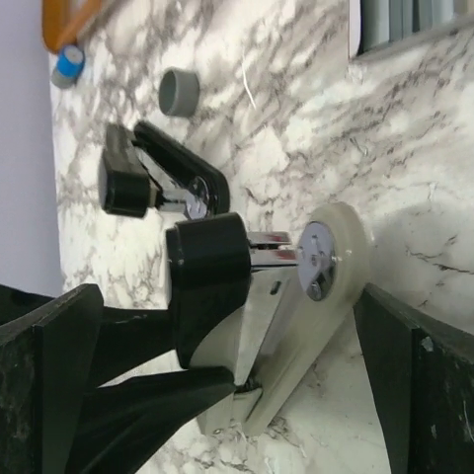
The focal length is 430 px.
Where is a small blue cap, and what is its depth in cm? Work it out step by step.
Position in the image: (71, 56)
Opposite edges: (65, 76), (75, 46)
Size in pixels = √((75 − 65)² + (76 − 46)²) = 32 px
Actual size ≈ 3.8 cm
Distance = focal length × actual size ÷ size in pixels = 430 × 3.8 ÷ 32 = 51.1 cm
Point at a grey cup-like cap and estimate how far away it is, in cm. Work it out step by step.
Position in the image: (179, 89)
Opposite edges: (176, 115), (181, 69)
Size in pixels = √((181 − 176)² + (115 − 69)²) = 46 px
Actual size ≈ 3.0 cm
Distance = focal length × actual size ÷ size in pixels = 430 × 3.0 ÷ 46 = 28.0 cm
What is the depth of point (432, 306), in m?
0.155
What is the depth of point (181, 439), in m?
0.332
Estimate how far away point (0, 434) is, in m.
0.087
